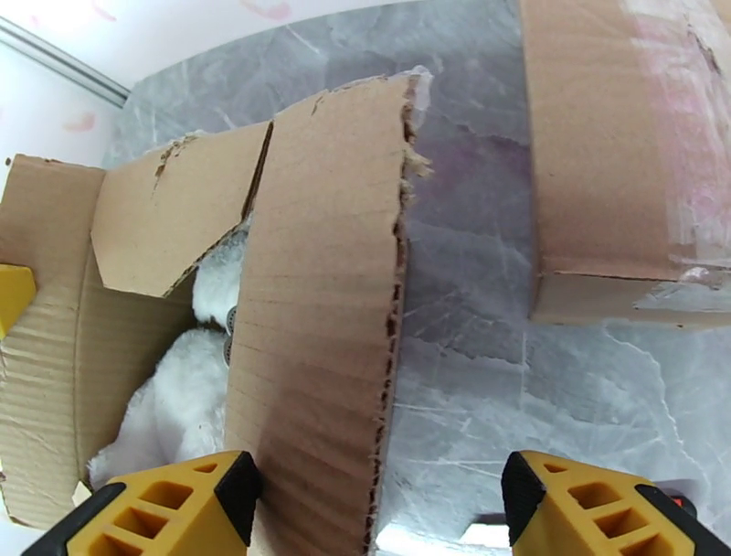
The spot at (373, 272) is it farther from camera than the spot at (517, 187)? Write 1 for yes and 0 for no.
0
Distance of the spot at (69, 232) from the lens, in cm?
15.3 cm.
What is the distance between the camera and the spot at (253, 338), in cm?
10.5 cm.
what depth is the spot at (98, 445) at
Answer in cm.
16.5 cm.
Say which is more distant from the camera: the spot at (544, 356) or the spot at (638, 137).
The spot at (544, 356).
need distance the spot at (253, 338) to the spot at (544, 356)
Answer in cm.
18.8 cm.
